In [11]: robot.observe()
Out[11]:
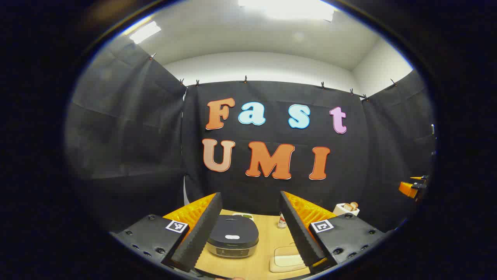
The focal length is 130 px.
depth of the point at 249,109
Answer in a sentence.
The point at 249,109 lies at roughly 40.5 inches from the camera.
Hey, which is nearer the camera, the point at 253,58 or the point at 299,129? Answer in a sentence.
In the comparison between the point at 253,58 and the point at 299,129, the closer to the camera is the point at 299,129.
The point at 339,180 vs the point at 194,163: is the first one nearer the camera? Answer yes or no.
yes
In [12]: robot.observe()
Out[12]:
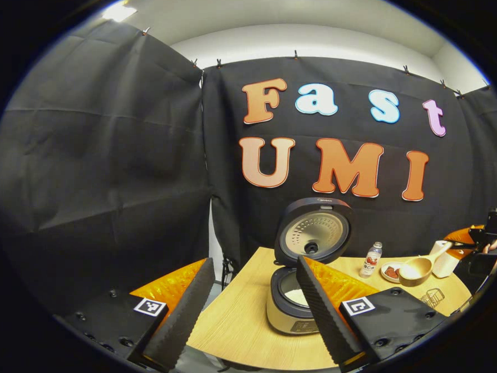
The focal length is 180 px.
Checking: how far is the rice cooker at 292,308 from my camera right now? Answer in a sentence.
From where the picture was taken, the rice cooker at 292,308 is about 11.9 inches away.
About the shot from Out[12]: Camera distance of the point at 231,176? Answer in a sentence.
The photo places the point at 231,176 at a depth of 43.5 inches.
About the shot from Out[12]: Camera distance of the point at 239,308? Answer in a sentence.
From where the picture was taken, the point at 239,308 is about 17.7 inches away.
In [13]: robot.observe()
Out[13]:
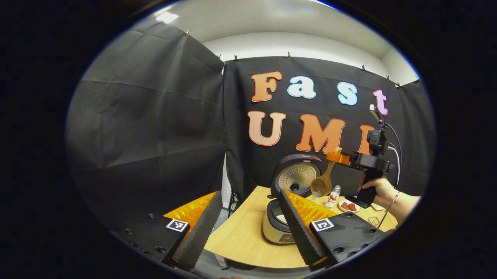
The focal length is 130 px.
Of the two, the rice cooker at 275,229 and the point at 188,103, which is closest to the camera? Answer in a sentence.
The nearer to the camera, of the rice cooker at 275,229 and the point at 188,103, is the rice cooker at 275,229.
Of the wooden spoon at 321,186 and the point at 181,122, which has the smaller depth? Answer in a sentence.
Of the two, the wooden spoon at 321,186 and the point at 181,122, the one nearest the camera is the wooden spoon at 321,186.
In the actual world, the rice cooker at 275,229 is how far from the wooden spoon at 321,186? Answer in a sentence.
The estimated distance from the wooden spoon at 321,186 to the rice cooker at 275,229 is 9.1 inches.
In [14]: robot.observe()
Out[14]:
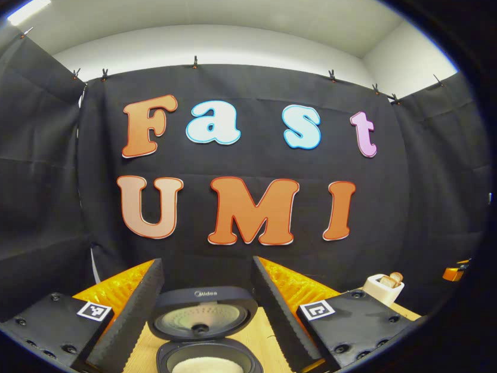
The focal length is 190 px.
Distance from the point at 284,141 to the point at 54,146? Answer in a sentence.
Measured point to point, the point at 54,146 and the point at 284,141 are 40.8 inches apart.
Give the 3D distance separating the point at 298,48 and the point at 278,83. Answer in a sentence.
Measured point to point, the point at 298,48 and the point at 278,83 are 24.9 inches apart.
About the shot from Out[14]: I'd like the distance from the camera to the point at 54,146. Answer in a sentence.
From the look of it, the point at 54,146 is 18.9 inches from the camera.
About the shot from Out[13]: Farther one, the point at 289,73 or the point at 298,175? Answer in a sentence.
Between the point at 289,73 and the point at 298,175, the one lying at greater depth is the point at 289,73.
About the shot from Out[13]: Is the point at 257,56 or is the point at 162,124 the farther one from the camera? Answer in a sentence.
Of the two, the point at 257,56 and the point at 162,124, the farther is the point at 257,56.
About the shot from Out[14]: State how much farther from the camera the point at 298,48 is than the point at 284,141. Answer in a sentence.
The camera's distance to the point at 298,48 is greater than its distance to the point at 284,141 by 8.1 inches.
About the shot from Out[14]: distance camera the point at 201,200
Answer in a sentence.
The point at 201,200 has a depth from the camera of 29.3 inches.
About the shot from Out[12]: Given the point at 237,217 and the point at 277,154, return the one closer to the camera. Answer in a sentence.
The nearer to the camera, of the point at 237,217 and the point at 277,154, is the point at 277,154.
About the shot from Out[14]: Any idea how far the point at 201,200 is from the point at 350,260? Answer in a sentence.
Going straight from the point at 201,200 to the point at 350,260 covers 31.5 inches.
